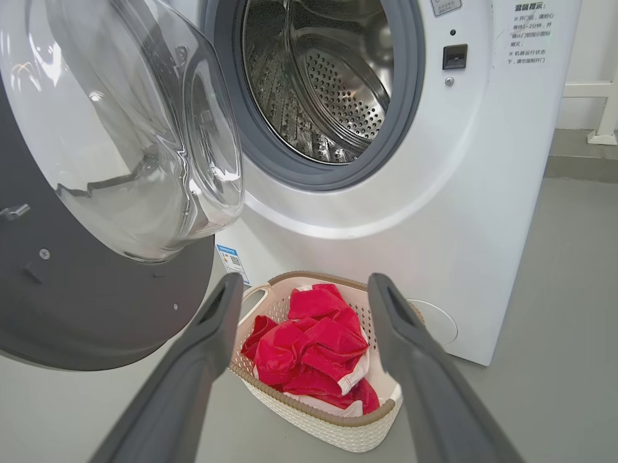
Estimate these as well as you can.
- distance camera to the spot at (507, 245) (millimetres): 375
- distance camera to the spot at (279, 38) (millimetres): 663
- distance camera to the spot at (234, 409) (millimetres): 526
